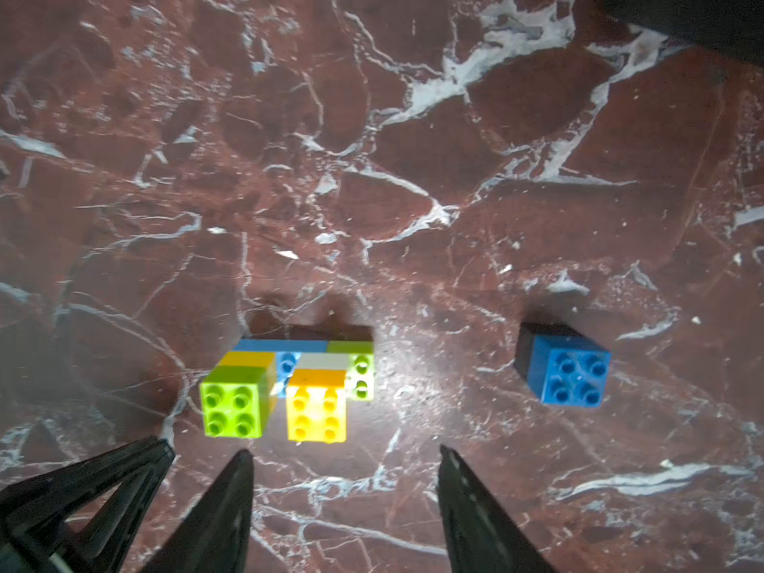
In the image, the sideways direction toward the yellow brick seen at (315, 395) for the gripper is left.
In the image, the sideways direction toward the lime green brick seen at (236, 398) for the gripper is left.
